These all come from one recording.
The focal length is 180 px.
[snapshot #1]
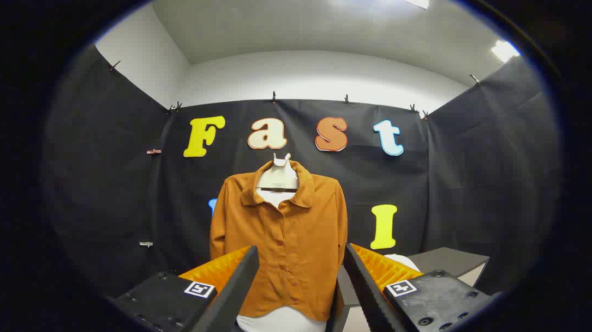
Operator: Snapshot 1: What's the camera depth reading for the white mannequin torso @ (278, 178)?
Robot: 56.7 centimeters.
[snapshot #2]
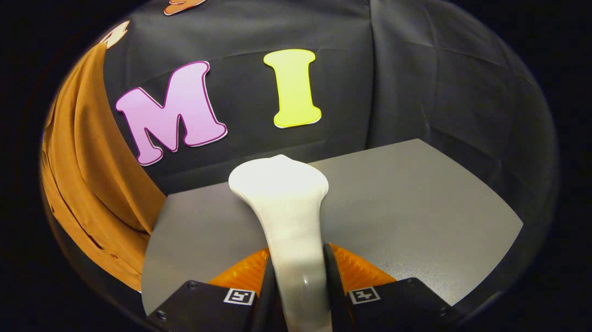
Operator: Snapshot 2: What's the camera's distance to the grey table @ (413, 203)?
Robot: 18.4 centimeters.
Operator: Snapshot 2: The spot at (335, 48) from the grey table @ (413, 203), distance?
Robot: 63.1 centimeters.
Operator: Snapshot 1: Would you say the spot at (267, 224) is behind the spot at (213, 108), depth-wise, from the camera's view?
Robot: No.
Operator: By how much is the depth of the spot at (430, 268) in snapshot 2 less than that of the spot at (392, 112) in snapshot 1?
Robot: 104.6 centimeters.
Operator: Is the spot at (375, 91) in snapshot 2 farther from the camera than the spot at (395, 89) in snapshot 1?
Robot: No.
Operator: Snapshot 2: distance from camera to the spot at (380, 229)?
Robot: 16.4 centimeters.
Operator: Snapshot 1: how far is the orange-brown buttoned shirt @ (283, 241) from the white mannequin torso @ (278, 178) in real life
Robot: 22.5 centimeters.
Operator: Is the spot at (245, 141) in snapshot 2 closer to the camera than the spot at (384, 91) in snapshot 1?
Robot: Yes.
